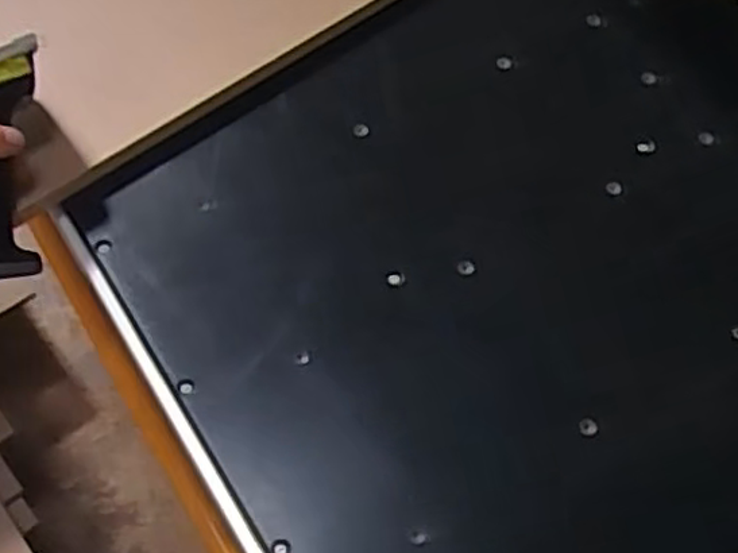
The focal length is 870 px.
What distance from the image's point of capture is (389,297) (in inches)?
24.91

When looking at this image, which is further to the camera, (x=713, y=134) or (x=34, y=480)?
(x=34, y=480)

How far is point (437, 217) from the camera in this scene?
669mm

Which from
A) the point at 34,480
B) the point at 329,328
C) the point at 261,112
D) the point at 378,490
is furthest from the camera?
the point at 34,480

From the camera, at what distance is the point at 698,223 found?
2.236ft

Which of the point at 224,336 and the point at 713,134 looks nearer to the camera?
the point at 224,336

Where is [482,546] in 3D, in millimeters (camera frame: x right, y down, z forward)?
(71, 170, 545)

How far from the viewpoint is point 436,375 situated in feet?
1.971

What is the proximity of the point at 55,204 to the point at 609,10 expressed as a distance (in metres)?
0.480

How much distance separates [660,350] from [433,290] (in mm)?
161

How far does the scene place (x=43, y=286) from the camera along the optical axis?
1669mm

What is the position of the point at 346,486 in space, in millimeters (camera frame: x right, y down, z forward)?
(-15, 136, 557)

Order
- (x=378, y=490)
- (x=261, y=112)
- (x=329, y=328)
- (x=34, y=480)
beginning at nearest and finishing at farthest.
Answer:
1. (x=378, y=490)
2. (x=329, y=328)
3. (x=261, y=112)
4. (x=34, y=480)

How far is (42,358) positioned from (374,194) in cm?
118.1

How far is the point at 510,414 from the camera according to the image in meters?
0.591

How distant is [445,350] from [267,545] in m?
0.182

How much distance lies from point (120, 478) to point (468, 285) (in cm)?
109.5

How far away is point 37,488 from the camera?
1516mm

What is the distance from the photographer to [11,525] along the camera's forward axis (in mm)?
1215

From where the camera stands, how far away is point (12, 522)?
47.62 inches

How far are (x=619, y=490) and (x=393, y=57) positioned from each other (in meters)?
0.380

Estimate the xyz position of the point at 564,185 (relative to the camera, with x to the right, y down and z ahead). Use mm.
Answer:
(147, -68, 681)

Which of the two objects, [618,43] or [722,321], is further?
[618,43]
